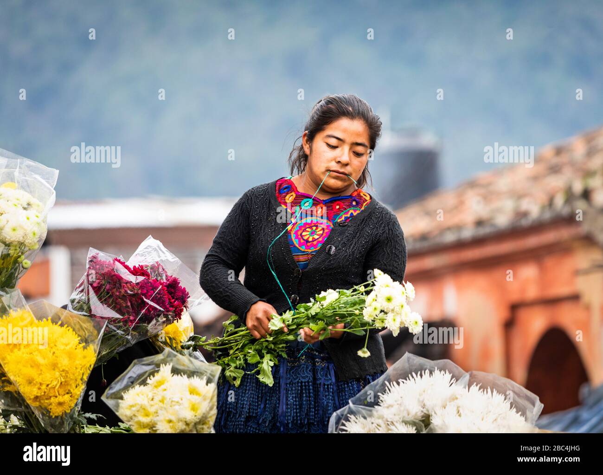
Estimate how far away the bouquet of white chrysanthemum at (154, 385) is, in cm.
370.3
